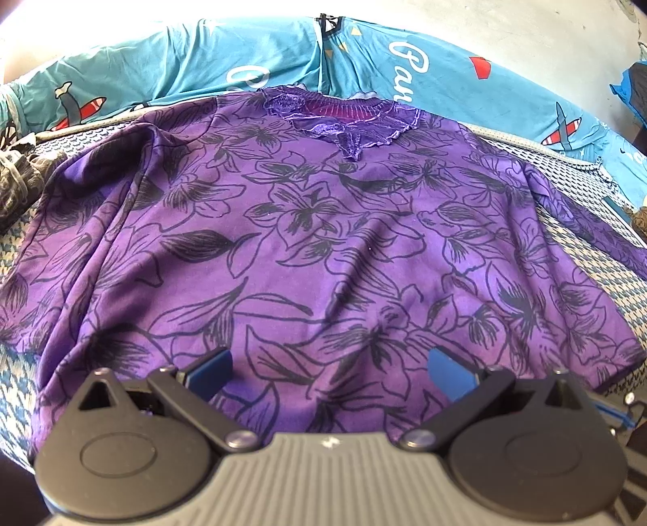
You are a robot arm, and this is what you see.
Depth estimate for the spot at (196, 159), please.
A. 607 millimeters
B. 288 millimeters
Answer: B. 288 millimeters
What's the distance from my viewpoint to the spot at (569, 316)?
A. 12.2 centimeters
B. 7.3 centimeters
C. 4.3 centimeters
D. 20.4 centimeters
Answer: D. 20.4 centimeters
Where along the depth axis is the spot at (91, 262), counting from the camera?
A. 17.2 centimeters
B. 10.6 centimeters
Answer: A. 17.2 centimeters
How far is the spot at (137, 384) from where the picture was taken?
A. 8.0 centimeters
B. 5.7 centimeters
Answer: A. 8.0 centimeters
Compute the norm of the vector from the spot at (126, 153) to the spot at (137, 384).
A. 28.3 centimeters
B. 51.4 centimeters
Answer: A. 28.3 centimeters
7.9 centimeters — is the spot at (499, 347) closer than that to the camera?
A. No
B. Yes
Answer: A. No
